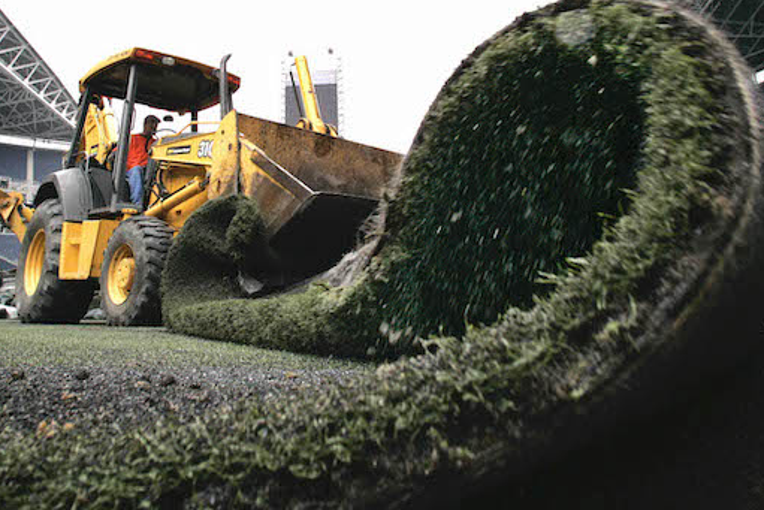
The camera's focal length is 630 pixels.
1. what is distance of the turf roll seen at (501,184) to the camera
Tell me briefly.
Depth: 2.83 m.
